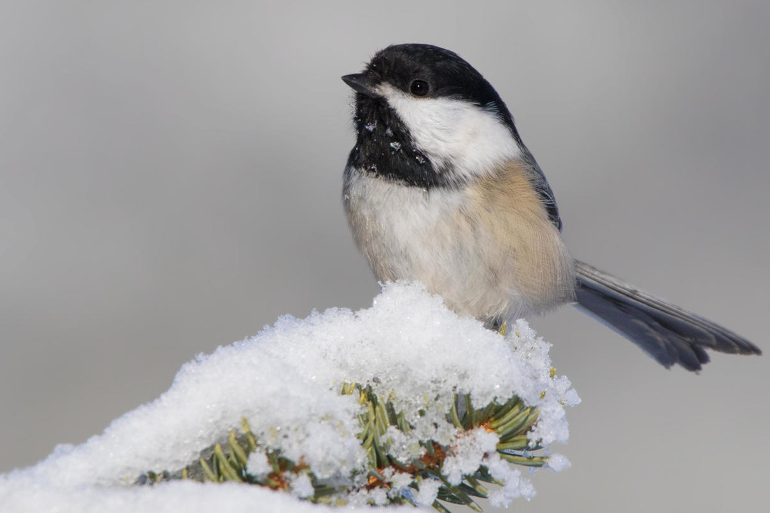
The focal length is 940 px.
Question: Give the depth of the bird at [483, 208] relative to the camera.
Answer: Somewhere near 21.4 cm.

